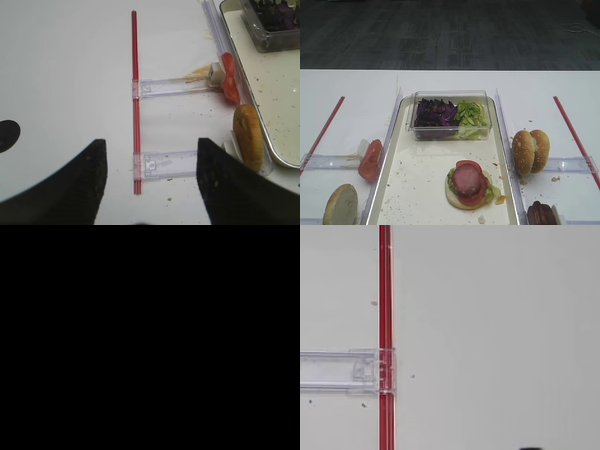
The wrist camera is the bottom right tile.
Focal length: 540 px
### Between the surface at (542,283) and the surface at (364,404), which is at greater depth?
surface at (542,283)

### Say the depth of the surface at (329,366). Give it in millimetres. Just the number.
400

### Where along the depth axis is the surface at (328,246), counting from the camera? Give it in millimetres. Just the number.
480

### How far is the surface at (492,377) from me, looking through this camera? Give it in millimetres. Just the number.
416

### Estimate the camera's range to the surface at (463,327). Give it in millimetres. Just the number.
442

